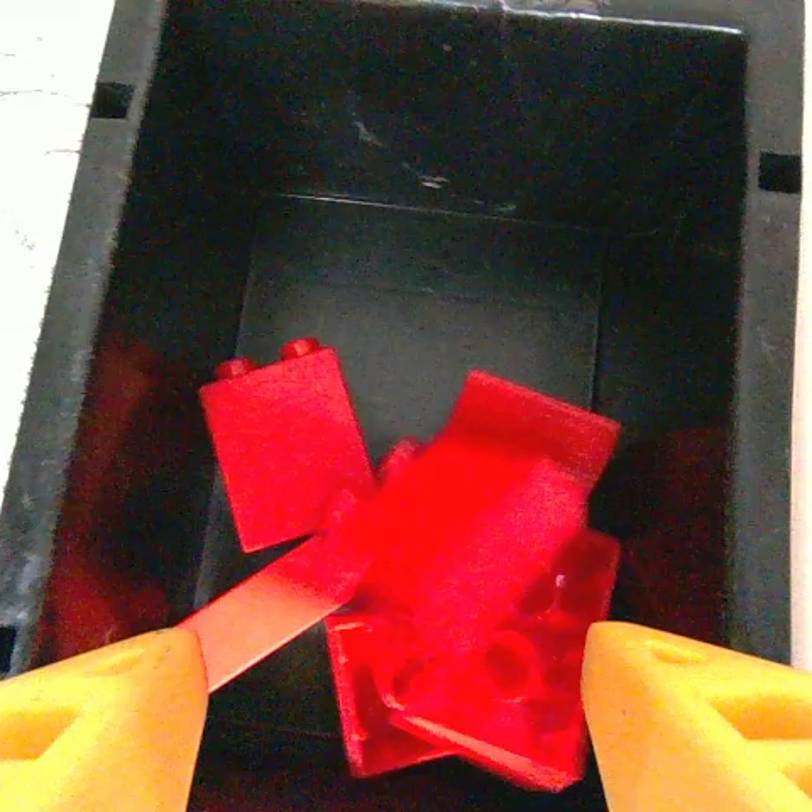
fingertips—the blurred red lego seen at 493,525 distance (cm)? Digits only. 4.0
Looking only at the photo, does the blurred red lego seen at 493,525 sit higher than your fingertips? yes
